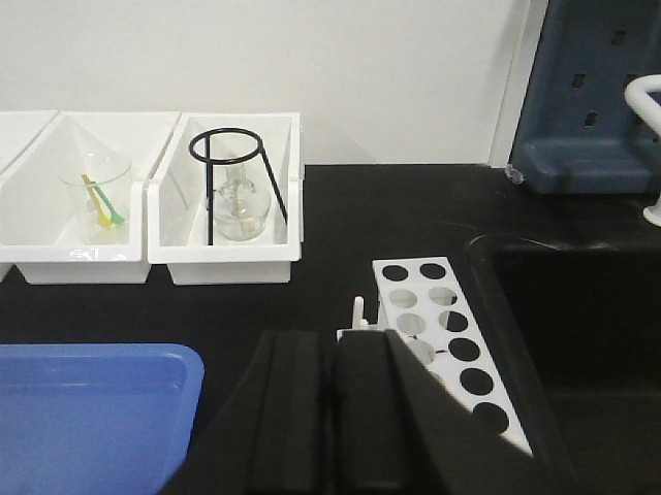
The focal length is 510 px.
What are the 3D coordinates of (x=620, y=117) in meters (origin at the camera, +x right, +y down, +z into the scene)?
(0.406, -0.163, 0.726)

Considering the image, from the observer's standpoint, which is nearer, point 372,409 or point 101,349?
point 372,409

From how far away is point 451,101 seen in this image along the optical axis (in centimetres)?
73.7

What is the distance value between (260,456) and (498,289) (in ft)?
1.76

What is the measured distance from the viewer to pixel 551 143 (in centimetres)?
73.5

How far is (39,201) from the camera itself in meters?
0.59

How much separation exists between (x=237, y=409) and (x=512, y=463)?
0.04 meters

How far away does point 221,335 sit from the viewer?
0.51 meters

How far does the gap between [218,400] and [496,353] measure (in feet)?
0.87

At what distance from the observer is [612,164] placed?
27.62 inches

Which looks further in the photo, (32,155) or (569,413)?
(569,413)

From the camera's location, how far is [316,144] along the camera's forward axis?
2.538 ft

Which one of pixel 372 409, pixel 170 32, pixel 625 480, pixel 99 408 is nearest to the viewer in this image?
pixel 372 409

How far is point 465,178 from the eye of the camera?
0.76m

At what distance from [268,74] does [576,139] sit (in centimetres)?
45.0

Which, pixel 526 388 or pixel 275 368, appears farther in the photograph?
pixel 526 388

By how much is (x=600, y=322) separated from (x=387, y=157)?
37.8 centimetres

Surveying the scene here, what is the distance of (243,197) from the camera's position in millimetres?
612

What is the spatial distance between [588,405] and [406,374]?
75.0 cm

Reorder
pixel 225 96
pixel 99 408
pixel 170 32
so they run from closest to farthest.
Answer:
1. pixel 99 408
2. pixel 170 32
3. pixel 225 96

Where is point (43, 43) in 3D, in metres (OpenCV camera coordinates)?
(-0.378, -0.249, 0.675)

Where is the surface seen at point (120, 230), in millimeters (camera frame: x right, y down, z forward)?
(-260, -2, 632)

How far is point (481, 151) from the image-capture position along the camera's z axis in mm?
788
